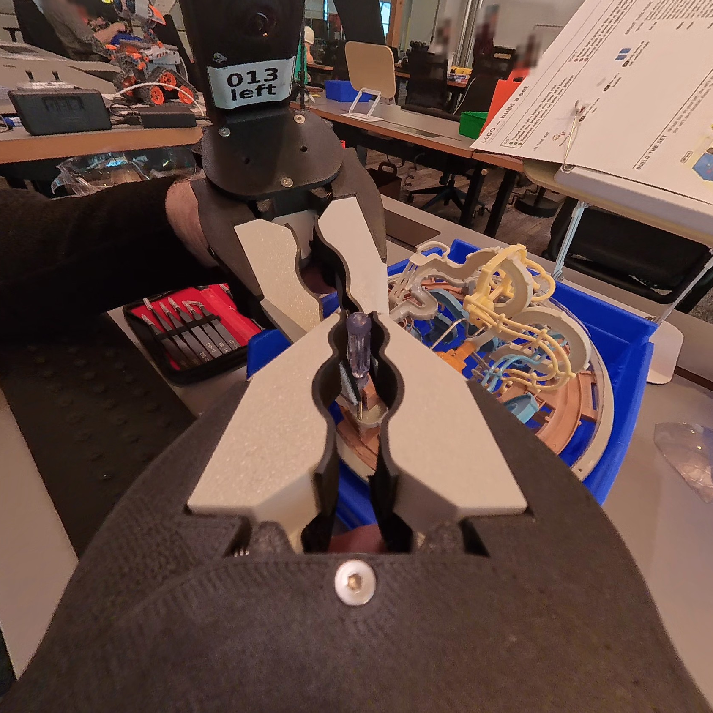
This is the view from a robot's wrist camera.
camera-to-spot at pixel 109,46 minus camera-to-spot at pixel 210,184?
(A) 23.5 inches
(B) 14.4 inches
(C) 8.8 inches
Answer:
(A) 23.5 inches
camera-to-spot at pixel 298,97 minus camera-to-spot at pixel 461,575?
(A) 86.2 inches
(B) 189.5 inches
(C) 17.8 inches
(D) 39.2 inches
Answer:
(A) 86.2 inches
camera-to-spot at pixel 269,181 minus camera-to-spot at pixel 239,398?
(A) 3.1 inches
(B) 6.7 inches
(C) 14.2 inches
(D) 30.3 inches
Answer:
(A) 3.1 inches
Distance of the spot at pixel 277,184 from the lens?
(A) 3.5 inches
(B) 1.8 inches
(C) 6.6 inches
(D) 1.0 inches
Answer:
(C) 6.6 inches
